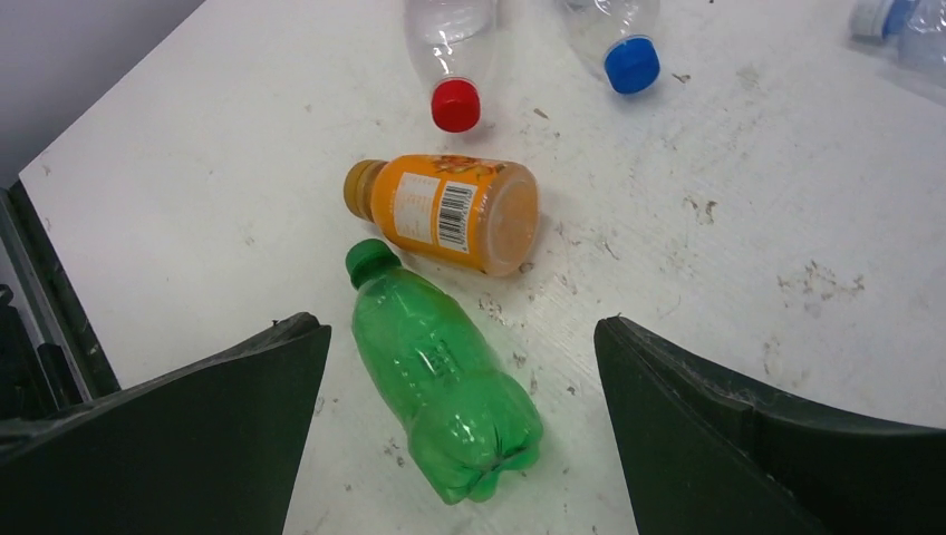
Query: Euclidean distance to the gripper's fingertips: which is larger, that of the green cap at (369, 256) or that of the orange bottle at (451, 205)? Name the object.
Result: The green cap.
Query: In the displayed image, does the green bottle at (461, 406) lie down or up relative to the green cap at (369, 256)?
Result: Down.
